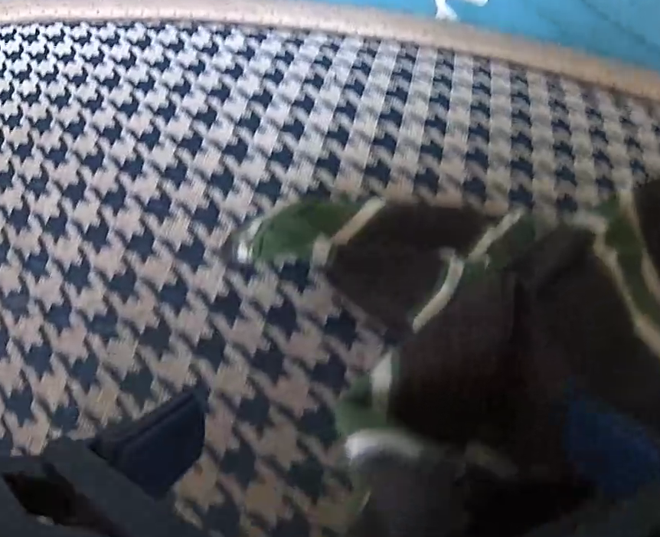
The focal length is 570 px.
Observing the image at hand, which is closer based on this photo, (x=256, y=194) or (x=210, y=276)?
(x=210, y=276)

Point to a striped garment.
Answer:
(530, 343)

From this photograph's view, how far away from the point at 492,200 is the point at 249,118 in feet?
0.454

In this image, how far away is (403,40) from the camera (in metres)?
0.359

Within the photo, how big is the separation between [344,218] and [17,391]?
0.529 ft

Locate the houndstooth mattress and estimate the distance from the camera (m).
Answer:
(32, 198), 0.270 m

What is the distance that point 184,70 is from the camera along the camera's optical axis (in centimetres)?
33.2

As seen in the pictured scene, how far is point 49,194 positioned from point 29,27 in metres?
0.196

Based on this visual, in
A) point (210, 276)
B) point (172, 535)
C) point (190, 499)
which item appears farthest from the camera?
point (210, 276)

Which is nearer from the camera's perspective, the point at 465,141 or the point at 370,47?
the point at 465,141

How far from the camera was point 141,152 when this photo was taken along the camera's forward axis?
289 millimetres

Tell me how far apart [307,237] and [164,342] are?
0.076 metres

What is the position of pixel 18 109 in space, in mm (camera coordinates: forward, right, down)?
(310, -197, -98)

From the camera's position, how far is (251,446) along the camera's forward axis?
8.03 inches

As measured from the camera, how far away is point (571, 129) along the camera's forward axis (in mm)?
314

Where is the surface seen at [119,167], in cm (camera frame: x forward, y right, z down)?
(28.2, -11.1, -5.2)

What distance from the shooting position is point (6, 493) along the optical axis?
72 mm

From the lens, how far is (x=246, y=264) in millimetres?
252

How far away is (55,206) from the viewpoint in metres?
0.267
